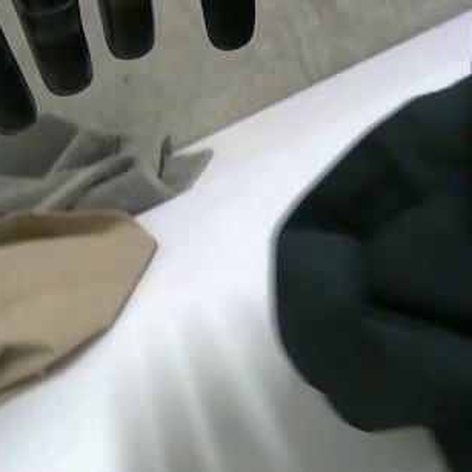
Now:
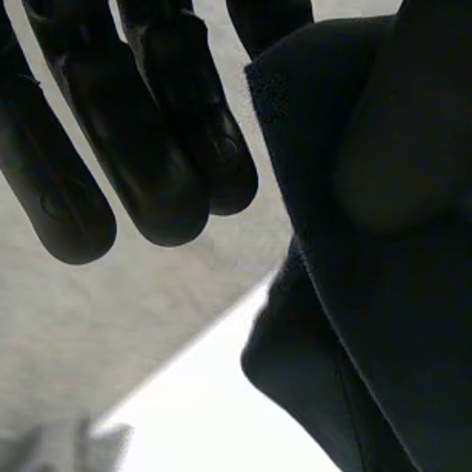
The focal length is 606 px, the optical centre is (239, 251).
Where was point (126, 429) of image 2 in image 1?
[208, 151]
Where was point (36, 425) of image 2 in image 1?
[123, 134]
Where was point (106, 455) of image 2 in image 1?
[187, 168]
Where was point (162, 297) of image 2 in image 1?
[269, 41]
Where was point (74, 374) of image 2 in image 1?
[167, 95]
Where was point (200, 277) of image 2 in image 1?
[312, 31]
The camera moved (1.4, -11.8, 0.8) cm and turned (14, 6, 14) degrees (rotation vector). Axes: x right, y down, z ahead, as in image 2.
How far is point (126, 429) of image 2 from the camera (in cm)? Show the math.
In image 1: (208, 151)
Lens distortion: small
Without the rotation = (208, 151) rotated by (-14, -6, -14) degrees = (139, 317)
Disparity in y = 317 - 429 = -112 px
Pixels from centre = 317 - 251 = 66 px
Depth = (focal length * move down - pixels from centre * move ahead) / disparity = (606 * (-11.8) - 66 * 0.8) / (-112) = (-7150.8 - 52.8) / (-112) = -7203.6 / (-112) = 64.3 cm
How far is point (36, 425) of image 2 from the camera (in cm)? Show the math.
In image 1: (123, 134)
Lens distortion: small
Without the rotation = (123, 134) rotated by (-14, -6, -14) degrees = (50, 321)
Disparity in y = 321 - 425 = -104 px
Pixels from centre = 321 - 251 = 70 px
Depth = (focal length * move down - pixels from centre * move ahead) / disparity = (606 * (-11.8) - 70 * 0.8) / (-104) = (-7150.8 - 56) / (-104) = -7206.8 / (-104) = 69.3 cm
